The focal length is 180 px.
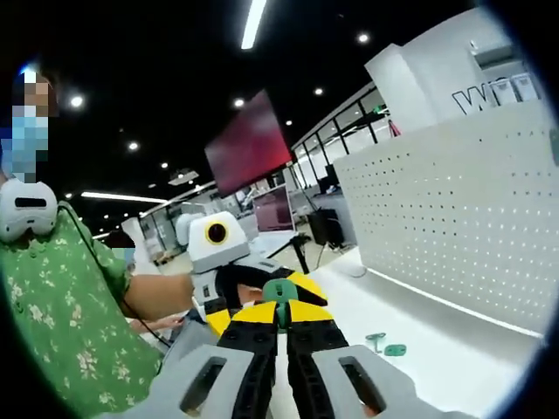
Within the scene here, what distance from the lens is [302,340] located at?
0.066m

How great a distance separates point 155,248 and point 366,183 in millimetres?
6139

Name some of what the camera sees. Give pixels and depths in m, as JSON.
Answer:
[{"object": "hook", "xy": [376, 340], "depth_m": 0.283}]

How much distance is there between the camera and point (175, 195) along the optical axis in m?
5.112

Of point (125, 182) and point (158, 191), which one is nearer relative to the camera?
point (125, 182)

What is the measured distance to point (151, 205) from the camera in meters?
4.810

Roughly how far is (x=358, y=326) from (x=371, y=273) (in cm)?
21.9

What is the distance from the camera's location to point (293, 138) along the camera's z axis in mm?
5656

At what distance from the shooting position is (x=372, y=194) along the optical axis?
16.34 inches

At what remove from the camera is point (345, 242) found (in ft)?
8.621

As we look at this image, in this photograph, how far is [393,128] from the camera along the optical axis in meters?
2.020

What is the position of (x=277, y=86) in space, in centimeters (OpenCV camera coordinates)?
(-9.0, -231.7, 272.7)

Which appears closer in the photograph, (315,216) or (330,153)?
(315,216)

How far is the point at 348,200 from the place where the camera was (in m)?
0.527

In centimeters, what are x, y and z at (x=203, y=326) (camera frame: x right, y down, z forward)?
(-17.4, 24.2, 32.6)

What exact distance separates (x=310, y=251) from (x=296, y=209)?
7.496 ft

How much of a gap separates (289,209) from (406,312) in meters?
0.664

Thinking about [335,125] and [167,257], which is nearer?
[335,125]
